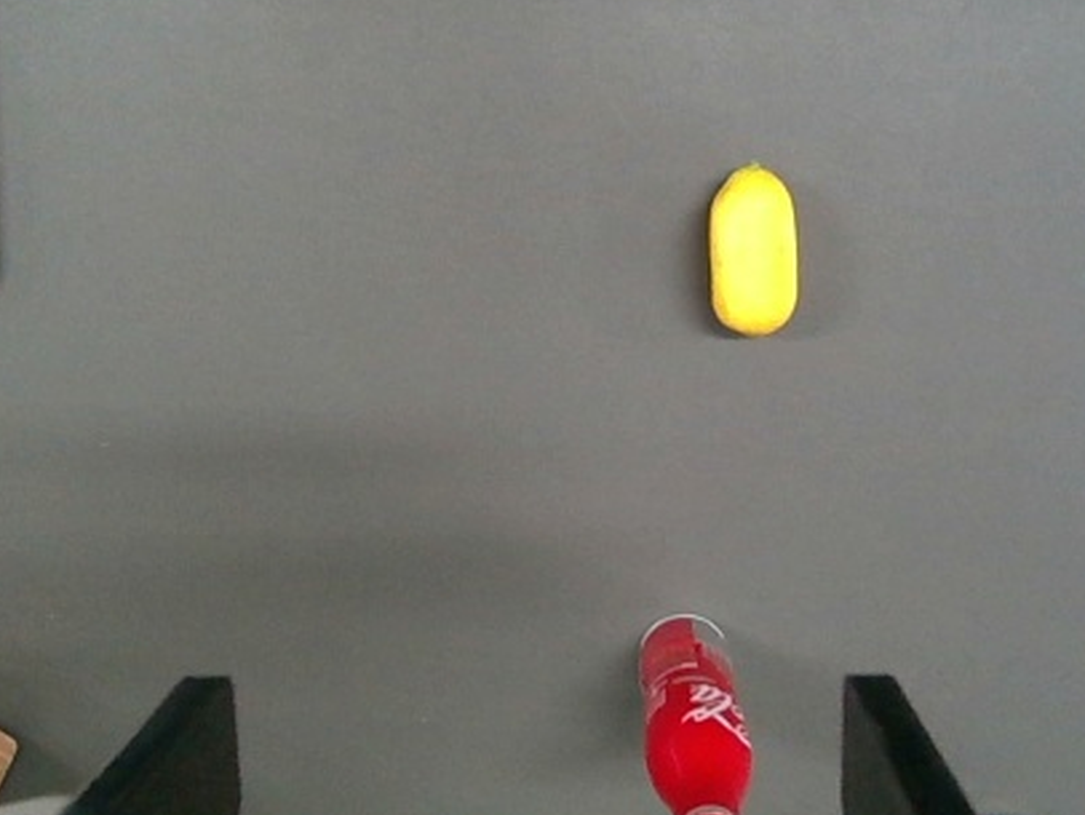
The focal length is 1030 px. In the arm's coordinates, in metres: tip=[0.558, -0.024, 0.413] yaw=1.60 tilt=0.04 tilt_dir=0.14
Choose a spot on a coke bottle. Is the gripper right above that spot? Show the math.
Coke bottle: pixel (696, 728)
Spot straight below the gripper: (575, 311)
Offset right in the image: about 0.055 m
Offset up in the image: about -0.188 m
Image right, in the arm's axes = (cos(yaw), sin(yaw)) = (cos(1.60), sin(1.60)) = (-0.029, 1.000)
Image up, in the arm's axes = (-sin(yaw), cos(yaw)) = (-1.000, -0.029)
Move = offset right * image right + offset up * image up = 0.055 * (-0.029, 1.000) + (-0.188) * (-1.000, -0.029) = (0.186, 0.060) m
New position = tip + move = (0.558, -0.024) + (0.186, 0.060) = (0.744, 0.036) m
Distance to move = sqrt(0.186^2 + 0.060^2) = 0.195 m
Lined up (within 0.02 m)? 0.195 >= 0.02, so no
